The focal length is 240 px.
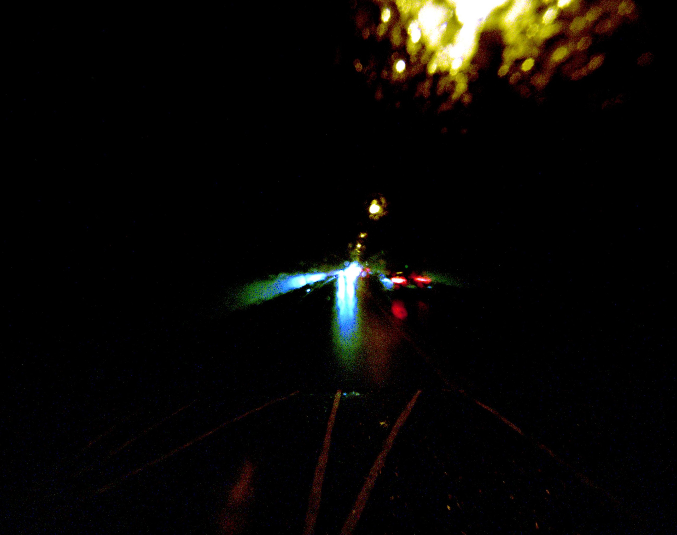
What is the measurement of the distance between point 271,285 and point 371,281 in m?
15.8

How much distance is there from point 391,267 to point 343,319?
101 ft

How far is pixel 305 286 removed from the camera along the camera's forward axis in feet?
65.2

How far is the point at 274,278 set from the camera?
12682mm

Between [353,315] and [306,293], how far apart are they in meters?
6.90

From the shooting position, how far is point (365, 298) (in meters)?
12.6

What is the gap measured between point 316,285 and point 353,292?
6.84 m

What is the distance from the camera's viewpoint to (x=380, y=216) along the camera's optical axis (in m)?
15.2

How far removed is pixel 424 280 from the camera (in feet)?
28.7

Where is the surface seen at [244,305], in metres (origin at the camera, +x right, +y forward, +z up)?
(-3.40, 8.49, -1.26)

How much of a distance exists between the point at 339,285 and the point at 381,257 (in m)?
29.4

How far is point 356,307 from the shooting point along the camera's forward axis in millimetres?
9974

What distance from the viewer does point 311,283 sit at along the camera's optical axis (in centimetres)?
2350

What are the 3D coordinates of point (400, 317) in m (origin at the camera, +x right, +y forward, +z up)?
(1.95, 7.59, -1.51)

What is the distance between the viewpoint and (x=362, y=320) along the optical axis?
7.37 m

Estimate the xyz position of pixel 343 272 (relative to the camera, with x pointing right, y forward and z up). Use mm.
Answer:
(557, 41514, -344)

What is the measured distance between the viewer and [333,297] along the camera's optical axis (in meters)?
13.3
